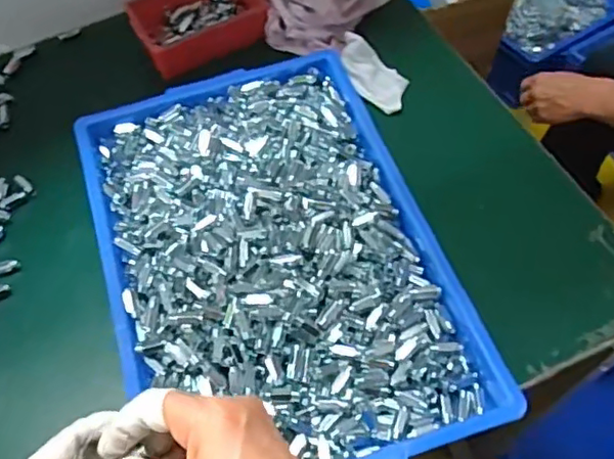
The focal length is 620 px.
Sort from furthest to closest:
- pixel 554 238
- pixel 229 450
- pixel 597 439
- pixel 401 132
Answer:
pixel 597 439, pixel 401 132, pixel 554 238, pixel 229 450

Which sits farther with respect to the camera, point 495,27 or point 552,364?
point 495,27

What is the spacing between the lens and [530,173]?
635 millimetres

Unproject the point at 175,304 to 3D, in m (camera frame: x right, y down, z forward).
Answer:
(-0.113, 0.064, 0.527)

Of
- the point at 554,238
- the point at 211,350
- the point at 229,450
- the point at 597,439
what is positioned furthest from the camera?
the point at 597,439

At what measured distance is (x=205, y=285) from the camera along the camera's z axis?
1.720 ft

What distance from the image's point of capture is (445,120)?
26.69 inches

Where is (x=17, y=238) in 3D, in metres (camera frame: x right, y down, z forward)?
(-0.293, 0.009, 0.618)

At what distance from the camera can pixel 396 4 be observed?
0.775 meters

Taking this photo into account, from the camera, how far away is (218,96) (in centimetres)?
66.9

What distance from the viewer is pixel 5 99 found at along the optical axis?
0.716 meters

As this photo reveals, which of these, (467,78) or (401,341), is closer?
(401,341)

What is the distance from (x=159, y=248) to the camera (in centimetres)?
57.1

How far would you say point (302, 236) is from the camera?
0.562 m

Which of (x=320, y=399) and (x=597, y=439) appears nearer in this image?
(x=320, y=399)

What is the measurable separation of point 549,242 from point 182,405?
1.445 ft

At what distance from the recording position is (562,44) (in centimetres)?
168.5

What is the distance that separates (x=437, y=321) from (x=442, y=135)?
0.748 feet

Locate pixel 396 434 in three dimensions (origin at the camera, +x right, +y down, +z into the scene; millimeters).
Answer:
(71, 163, 497)

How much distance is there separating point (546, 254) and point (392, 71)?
26.5cm

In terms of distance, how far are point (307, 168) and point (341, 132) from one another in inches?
2.15

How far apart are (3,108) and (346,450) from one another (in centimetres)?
54.2

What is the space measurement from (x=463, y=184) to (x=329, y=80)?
180 mm
